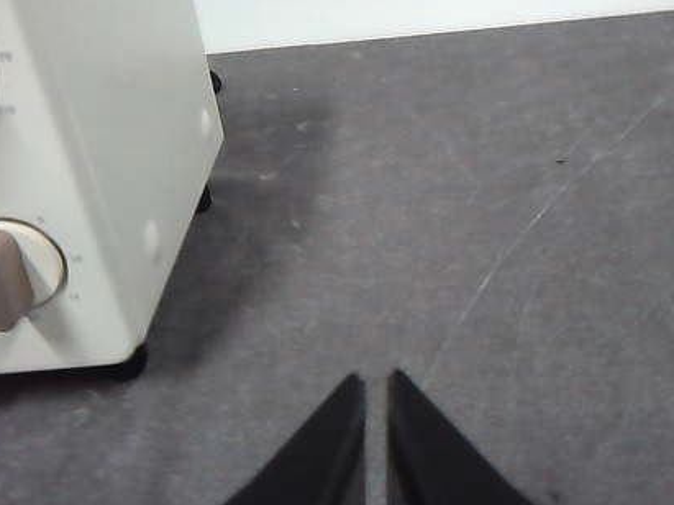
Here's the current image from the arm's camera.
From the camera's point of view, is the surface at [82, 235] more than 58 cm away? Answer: No.
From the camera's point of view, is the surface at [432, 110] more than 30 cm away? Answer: Yes.
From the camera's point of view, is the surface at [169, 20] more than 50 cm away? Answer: No.
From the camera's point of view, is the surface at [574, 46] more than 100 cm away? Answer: No.
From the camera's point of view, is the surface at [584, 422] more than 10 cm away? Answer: Yes.
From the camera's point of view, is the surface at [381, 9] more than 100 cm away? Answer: No.
